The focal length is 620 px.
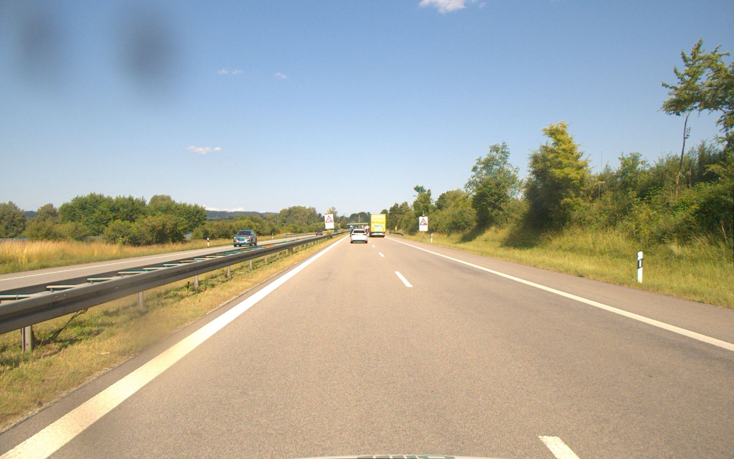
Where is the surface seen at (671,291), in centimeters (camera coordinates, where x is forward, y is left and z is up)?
(1531, -741, -156)

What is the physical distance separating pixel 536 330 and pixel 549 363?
2.36 meters

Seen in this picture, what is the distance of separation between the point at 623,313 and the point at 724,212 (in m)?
11.6

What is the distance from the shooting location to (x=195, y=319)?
403 inches

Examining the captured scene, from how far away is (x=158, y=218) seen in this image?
7881cm

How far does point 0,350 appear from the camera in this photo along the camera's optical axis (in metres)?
7.56

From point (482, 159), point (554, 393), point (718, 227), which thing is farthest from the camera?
point (482, 159)

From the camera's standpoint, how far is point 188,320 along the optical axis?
1004 cm

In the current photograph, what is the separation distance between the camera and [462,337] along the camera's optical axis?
28.6ft

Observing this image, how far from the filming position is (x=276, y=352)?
24.7ft

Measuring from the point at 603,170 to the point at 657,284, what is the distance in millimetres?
25924

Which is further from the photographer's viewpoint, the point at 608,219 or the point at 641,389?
the point at 608,219

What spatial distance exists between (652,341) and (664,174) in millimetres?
27385

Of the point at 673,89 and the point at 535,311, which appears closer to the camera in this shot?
the point at 535,311

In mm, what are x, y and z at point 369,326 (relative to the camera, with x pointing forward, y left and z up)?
(9677, 57, -1499)

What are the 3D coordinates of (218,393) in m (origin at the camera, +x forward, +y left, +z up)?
(5.71, 1.43, -1.48)

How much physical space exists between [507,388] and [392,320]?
14.1ft

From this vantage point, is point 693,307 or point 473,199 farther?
point 473,199

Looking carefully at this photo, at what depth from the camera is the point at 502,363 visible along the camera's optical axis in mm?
7107

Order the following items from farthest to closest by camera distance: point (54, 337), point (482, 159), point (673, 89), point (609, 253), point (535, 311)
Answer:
point (482, 159), point (609, 253), point (673, 89), point (535, 311), point (54, 337)

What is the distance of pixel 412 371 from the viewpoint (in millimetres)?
6701

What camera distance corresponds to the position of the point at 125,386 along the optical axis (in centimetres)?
595

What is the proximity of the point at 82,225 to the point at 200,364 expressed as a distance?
61267mm
